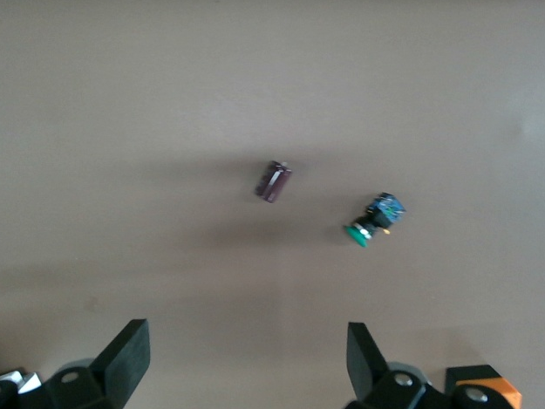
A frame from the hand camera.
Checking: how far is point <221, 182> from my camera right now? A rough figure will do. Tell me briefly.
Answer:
Depth: 464 mm.
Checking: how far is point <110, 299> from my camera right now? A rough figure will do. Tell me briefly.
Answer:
About 491 mm.
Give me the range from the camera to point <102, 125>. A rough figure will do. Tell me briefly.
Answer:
That's 441 mm.
